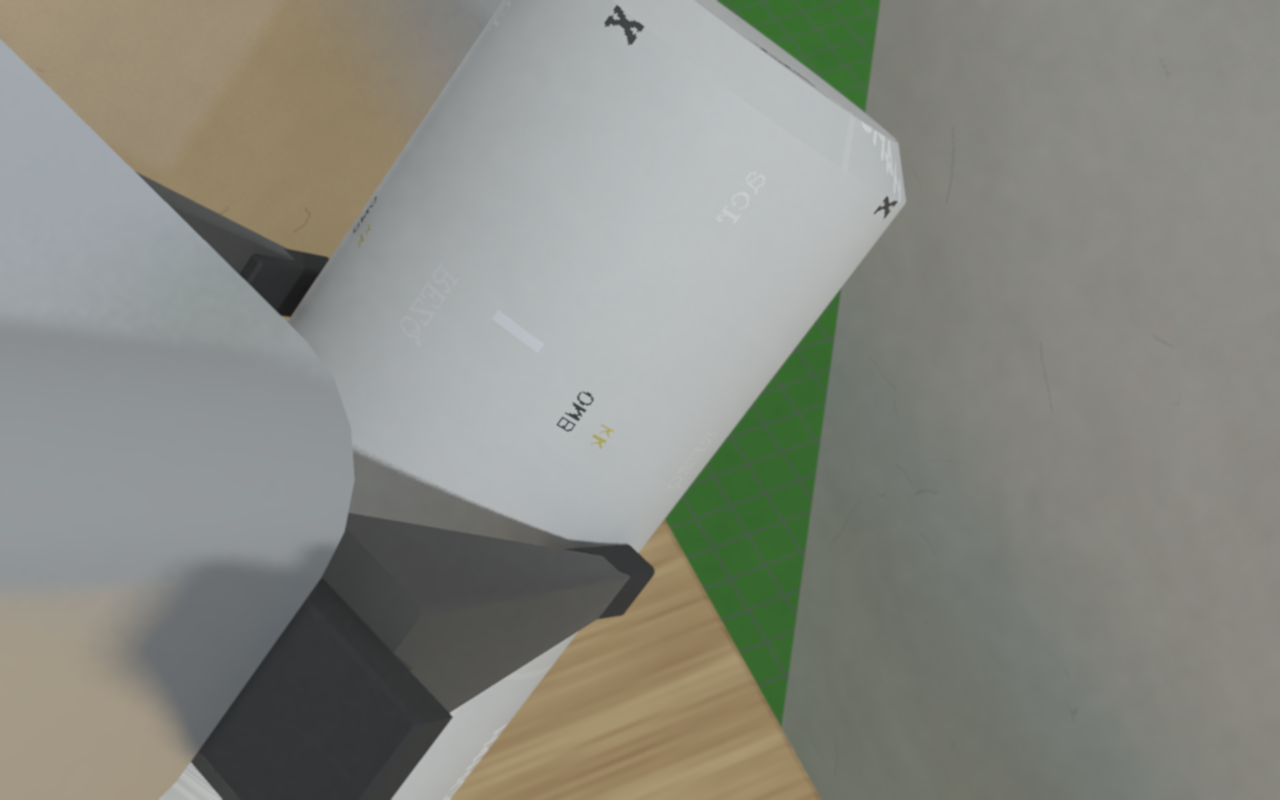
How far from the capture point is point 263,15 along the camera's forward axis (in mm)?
416

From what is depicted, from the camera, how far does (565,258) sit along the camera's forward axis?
0.729 ft

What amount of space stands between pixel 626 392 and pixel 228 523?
0.093 m

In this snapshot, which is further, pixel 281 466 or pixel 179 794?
pixel 179 794

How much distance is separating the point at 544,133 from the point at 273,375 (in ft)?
0.264

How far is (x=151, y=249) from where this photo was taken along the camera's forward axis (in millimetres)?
156

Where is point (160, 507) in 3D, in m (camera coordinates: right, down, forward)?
(-0.038, 0.008, 0.135)

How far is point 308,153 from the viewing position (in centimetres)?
45.3

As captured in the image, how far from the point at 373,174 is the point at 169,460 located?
1.120 ft

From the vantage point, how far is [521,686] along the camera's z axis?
25.6cm

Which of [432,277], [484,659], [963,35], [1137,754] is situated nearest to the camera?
[484,659]

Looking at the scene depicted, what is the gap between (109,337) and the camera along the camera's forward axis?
0.444 ft

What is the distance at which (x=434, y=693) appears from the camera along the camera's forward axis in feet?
0.618

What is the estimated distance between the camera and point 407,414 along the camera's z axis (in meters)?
0.230

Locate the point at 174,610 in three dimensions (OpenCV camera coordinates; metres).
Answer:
(-0.039, 0.018, 0.143)

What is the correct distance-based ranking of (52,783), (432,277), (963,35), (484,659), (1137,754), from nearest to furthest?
(52,783) < (484,659) < (432,277) < (963,35) < (1137,754)

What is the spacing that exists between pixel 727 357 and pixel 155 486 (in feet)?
0.365

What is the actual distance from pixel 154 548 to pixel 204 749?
36 mm

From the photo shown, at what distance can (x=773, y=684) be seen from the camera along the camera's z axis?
4.477 ft

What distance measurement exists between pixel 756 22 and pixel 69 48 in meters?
1.539

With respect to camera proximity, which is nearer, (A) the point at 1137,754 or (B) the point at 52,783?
(B) the point at 52,783

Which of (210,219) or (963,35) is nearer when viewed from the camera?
(210,219)

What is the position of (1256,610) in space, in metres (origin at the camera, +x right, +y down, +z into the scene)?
(0.161, 0.055, 0.448)
